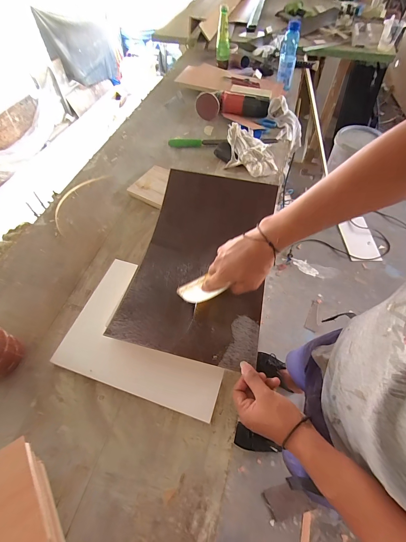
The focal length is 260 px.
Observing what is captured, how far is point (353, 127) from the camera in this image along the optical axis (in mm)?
1712

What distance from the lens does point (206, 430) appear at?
42.6 cm

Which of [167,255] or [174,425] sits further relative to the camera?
[167,255]

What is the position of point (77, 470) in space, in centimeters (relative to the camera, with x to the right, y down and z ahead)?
(-19.4, 30.6, 40.5)

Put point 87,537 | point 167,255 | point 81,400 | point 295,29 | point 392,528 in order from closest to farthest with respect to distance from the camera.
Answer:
point 392,528 → point 87,537 → point 81,400 → point 167,255 → point 295,29

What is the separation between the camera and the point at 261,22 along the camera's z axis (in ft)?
4.50

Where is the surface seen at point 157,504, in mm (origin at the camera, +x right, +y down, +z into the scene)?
(-65, 334, 376)

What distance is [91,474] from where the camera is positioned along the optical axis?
0.40 metres

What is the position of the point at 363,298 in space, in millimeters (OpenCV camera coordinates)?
(842, 142, 1378)

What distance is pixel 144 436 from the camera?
424mm

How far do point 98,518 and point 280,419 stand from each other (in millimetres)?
295

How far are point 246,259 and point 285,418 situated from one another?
216 mm

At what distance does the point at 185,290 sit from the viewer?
493mm

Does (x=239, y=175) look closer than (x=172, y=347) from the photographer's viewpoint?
No

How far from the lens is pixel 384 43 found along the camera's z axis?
47.95 inches

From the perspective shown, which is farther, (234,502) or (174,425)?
(234,502)

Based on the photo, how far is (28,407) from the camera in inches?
17.95

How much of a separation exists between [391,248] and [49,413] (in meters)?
1.92

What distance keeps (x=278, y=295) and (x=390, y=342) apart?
4.049 feet

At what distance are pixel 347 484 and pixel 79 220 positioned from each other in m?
0.73

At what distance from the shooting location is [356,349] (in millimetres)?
322

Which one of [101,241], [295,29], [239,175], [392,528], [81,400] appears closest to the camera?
[392,528]

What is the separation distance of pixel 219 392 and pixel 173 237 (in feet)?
1.07
